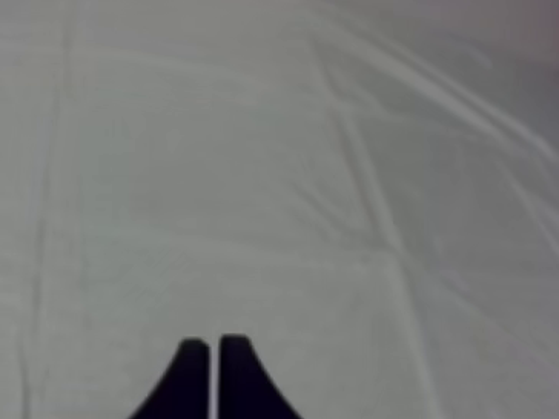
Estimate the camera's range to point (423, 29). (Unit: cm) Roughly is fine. Point (423, 29) sits about 66 centimetres away.
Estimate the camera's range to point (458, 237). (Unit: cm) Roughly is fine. Point (458, 237) sits about 42 centimetres away.
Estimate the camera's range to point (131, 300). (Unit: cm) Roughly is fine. Point (131, 300) sits about 30 centimetres away.
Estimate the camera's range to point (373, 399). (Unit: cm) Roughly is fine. Point (373, 399) sits about 30 centimetres away.
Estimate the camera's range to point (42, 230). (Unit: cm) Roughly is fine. Point (42, 230) sits about 31 centimetres away.
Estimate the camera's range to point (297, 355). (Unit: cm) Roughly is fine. Point (297, 355) sits about 31 centimetres away.
